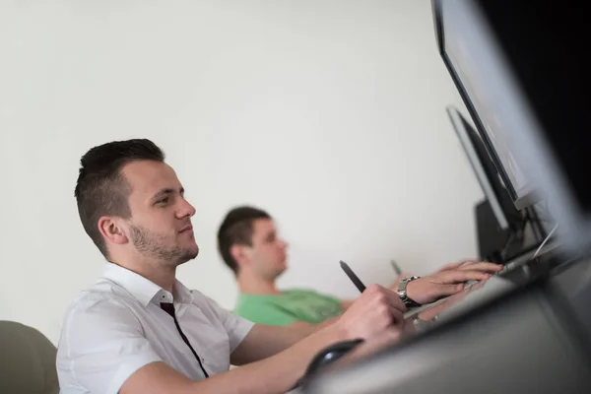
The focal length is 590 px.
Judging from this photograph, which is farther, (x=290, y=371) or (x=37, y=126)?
(x=37, y=126)

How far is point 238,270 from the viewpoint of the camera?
2.12 m

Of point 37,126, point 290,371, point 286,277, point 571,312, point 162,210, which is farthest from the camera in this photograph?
point 286,277

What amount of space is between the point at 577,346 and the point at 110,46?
200 cm

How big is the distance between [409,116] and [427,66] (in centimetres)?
25

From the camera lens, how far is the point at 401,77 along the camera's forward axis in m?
2.59

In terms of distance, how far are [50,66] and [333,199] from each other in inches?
46.1

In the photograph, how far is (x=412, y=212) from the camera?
254 centimetres

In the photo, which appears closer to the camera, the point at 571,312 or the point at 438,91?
the point at 571,312

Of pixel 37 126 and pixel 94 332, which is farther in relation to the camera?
pixel 37 126

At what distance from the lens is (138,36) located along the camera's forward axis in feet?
7.13

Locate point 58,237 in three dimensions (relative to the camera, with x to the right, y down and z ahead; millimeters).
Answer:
(-718, 124, 1775)

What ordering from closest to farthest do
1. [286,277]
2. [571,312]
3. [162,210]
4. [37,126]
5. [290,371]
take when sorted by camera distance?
[571,312] < [290,371] < [162,210] < [37,126] < [286,277]

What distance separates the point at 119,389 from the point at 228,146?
5.14ft

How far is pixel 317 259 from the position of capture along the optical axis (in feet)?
7.77

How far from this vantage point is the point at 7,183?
177 cm

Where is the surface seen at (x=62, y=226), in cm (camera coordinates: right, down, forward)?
(-71, 9, 178)

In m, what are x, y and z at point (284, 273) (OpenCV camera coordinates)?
(-0.04, 0.30, 2.28)

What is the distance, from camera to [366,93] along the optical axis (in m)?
2.55

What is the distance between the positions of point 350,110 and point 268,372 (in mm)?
1895

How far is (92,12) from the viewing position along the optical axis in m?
2.08

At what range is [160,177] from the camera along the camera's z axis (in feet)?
3.72

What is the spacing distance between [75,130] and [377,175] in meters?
1.23
